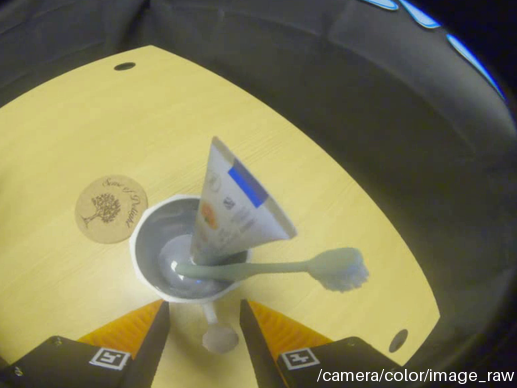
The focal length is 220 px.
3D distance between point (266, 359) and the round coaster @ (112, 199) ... 9.2 inches
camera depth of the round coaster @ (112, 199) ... 8.0 inches
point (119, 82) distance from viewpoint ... 12.1 inches
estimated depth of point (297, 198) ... 11.1 inches
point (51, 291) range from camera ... 4.8 inches
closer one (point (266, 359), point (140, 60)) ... Point (266, 359)
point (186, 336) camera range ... 6.3 inches
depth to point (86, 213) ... 7.2 inches
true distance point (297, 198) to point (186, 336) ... 9.0 inches
